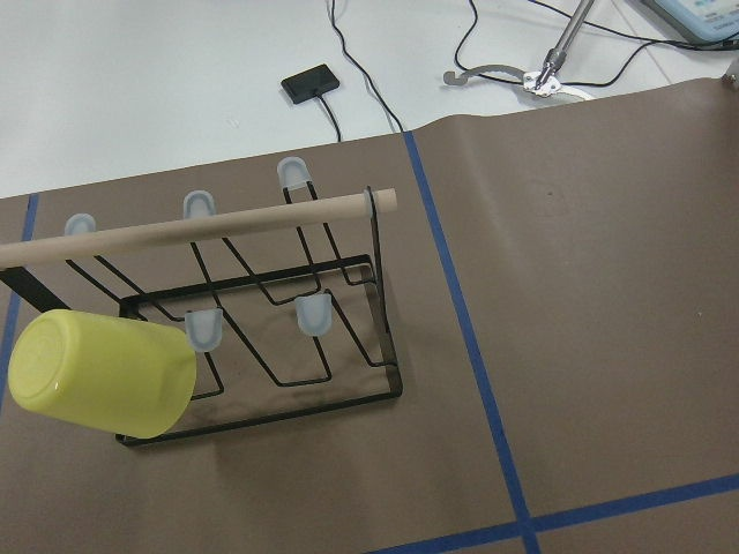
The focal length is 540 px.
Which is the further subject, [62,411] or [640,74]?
[640,74]

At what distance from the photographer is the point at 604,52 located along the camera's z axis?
2.593 feet

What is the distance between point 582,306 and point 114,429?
377 millimetres

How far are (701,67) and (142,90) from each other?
32.05 inches

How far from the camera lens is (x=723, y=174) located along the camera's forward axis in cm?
53.4

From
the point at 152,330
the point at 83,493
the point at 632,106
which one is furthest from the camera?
the point at 632,106

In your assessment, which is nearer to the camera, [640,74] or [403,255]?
[403,255]

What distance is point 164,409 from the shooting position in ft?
1.091

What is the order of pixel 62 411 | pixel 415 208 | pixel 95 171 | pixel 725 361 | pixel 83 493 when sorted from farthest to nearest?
pixel 95 171, pixel 415 208, pixel 725 361, pixel 83 493, pixel 62 411

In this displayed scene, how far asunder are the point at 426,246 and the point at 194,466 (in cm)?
27.6

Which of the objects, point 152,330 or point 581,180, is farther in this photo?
point 581,180

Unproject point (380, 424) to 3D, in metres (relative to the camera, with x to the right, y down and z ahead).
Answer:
(0.009, 0.115, 0.426)

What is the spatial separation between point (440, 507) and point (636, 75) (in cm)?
67.5

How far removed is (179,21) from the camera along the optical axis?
2.882 ft

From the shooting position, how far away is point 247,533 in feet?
1.283

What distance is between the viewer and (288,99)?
771mm

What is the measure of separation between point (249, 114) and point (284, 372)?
0.449 metres

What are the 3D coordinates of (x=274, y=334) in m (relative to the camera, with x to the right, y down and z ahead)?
(-0.083, 0.048, 0.469)

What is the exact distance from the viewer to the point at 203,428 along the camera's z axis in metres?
0.425

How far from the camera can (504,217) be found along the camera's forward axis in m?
0.520

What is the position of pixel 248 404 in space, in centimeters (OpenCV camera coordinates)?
(-9.8, 10.3, 43.8)

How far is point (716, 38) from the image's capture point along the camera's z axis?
0.757 metres

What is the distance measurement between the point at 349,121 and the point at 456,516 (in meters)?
0.535
